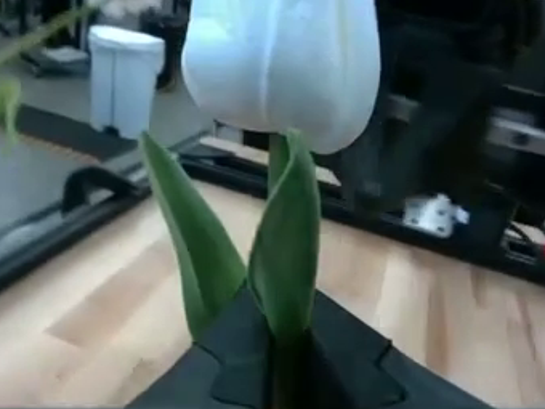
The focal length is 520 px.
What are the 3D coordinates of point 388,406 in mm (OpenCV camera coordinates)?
(13, 23, 59)

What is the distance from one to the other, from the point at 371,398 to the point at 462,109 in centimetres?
17.1

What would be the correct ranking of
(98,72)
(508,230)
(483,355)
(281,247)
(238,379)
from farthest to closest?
(98,72), (508,230), (483,355), (281,247), (238,379)

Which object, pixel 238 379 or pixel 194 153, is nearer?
pixel 238 379

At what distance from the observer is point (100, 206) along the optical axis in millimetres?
520

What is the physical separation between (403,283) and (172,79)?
408.0 centimetres

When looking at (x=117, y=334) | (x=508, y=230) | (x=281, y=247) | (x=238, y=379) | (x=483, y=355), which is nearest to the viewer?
(x=238, y=379)

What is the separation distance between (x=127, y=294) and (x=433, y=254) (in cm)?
36.1

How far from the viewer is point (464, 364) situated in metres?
0.43

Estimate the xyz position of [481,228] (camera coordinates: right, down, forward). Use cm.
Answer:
(23.6, 2.7, 60.9)

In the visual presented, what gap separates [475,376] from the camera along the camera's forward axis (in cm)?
42.1

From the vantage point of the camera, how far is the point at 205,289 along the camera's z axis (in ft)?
0.34

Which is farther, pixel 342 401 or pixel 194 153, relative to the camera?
pixel 194 153

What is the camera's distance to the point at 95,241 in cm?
48.0

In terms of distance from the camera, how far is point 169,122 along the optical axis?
11.742ft

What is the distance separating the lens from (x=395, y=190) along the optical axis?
19.6 centimetres

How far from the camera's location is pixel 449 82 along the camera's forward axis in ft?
0.69

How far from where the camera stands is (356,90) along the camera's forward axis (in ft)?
0.35

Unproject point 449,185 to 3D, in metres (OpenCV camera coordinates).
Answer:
(0.074, -0.008, 0.226)

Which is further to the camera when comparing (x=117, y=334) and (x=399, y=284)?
(x=399, y=284)

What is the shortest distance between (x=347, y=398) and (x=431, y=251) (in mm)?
579

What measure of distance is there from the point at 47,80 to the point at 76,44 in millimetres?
650

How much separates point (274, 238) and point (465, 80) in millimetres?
155
